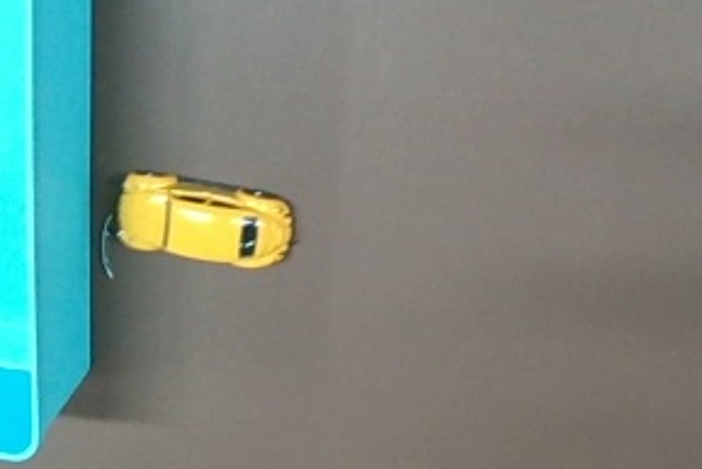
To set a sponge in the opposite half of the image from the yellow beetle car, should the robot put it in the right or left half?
right
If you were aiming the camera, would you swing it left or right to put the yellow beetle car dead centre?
left
